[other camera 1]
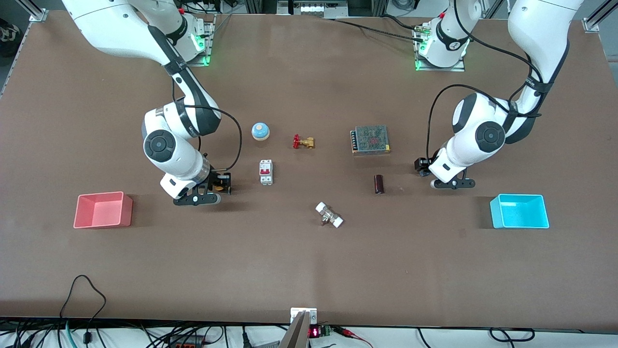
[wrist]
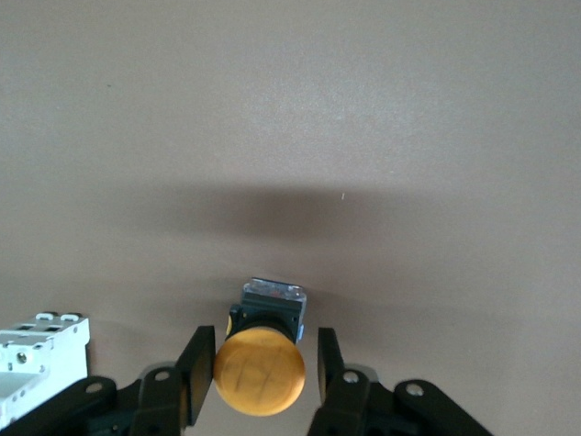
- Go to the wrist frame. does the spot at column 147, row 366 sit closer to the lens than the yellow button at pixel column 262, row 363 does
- Nope.
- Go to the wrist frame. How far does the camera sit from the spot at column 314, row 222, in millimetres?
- About 210 mm from the camera.
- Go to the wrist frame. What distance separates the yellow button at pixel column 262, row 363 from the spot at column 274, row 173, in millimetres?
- That's roughly 109 mm.
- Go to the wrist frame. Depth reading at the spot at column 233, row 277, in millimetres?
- Roughly 219 mm from the viewpoint.
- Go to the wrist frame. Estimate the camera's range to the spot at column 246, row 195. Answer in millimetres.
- Approximately 211 mm.
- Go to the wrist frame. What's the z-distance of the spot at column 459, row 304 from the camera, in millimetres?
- Depth: 212 mm.
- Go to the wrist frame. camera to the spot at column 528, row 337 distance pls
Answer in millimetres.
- About 212 mm.
